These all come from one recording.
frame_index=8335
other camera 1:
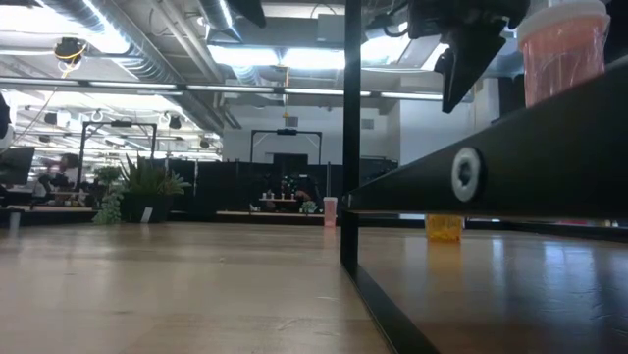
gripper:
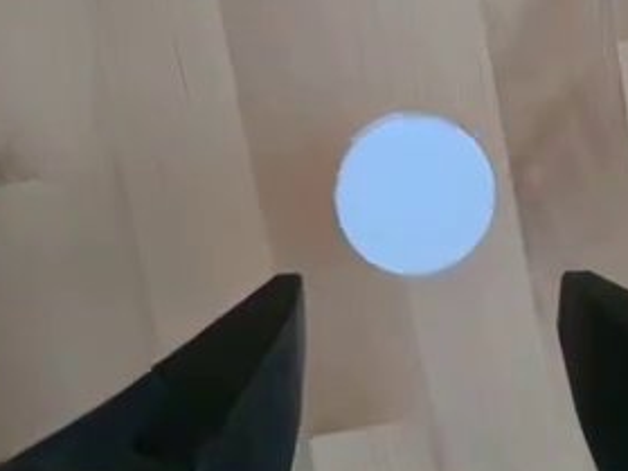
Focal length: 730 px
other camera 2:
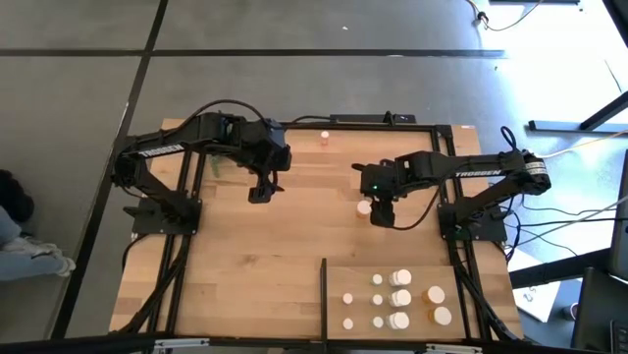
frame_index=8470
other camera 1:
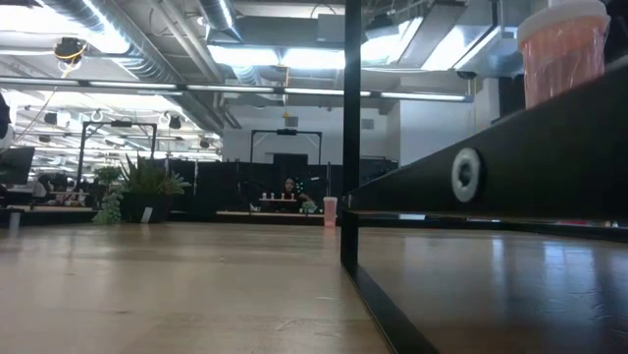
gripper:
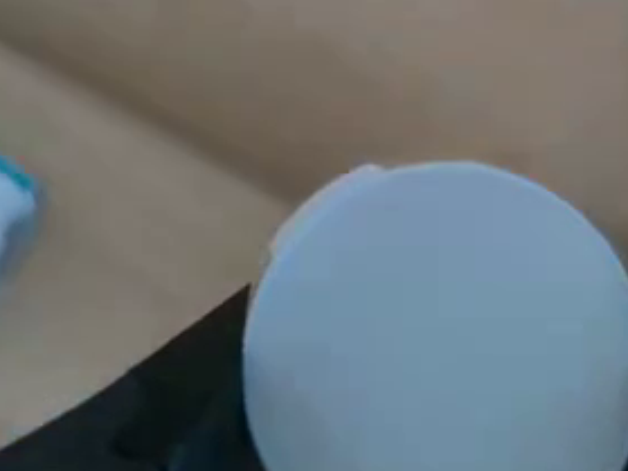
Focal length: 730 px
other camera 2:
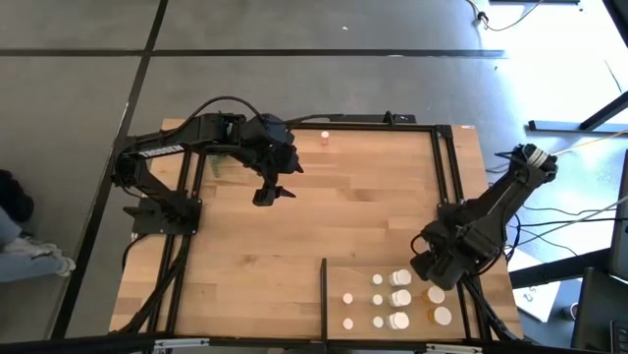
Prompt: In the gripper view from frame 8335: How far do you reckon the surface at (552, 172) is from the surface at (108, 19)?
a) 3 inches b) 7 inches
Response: b

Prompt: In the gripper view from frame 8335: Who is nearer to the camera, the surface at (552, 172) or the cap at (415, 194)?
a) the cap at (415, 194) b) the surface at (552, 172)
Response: a

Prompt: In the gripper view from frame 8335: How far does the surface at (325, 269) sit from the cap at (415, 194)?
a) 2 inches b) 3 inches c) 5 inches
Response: b

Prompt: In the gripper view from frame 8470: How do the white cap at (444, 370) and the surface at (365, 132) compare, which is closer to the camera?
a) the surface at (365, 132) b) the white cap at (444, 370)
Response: b

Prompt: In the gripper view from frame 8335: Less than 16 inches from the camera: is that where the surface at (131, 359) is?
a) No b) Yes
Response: b

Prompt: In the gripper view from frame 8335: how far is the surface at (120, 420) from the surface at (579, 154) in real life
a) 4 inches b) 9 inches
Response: b

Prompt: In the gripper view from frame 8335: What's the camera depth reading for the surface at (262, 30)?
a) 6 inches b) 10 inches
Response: b

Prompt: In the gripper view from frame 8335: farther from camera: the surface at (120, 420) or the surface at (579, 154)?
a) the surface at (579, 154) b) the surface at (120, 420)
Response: a

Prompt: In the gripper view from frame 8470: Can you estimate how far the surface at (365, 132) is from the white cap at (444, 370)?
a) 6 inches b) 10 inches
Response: a

